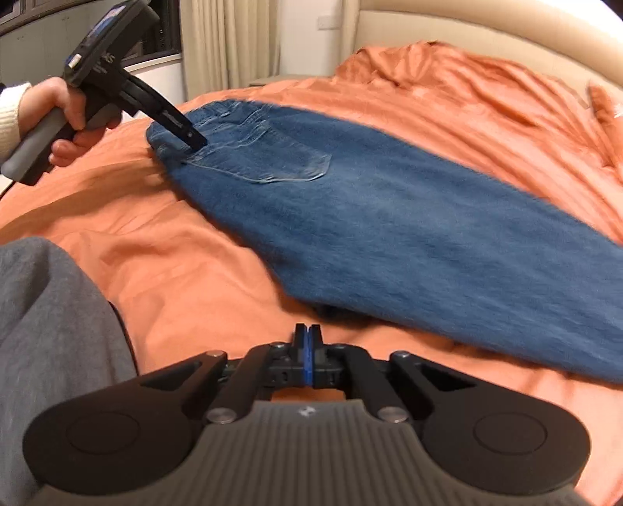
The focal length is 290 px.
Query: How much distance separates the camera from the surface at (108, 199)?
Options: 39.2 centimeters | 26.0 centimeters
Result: 26.0 centimeters
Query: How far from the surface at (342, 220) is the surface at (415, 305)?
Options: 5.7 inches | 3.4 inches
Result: 3.4 inches
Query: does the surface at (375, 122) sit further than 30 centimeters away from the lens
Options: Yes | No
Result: Yes
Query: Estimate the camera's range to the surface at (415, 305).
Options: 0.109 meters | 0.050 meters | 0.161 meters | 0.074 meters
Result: 0.161 meters
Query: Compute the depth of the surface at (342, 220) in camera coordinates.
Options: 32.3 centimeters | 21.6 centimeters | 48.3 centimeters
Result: 21.6 centimeters
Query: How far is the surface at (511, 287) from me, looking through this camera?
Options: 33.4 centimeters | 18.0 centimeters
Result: 18.0 centimeters
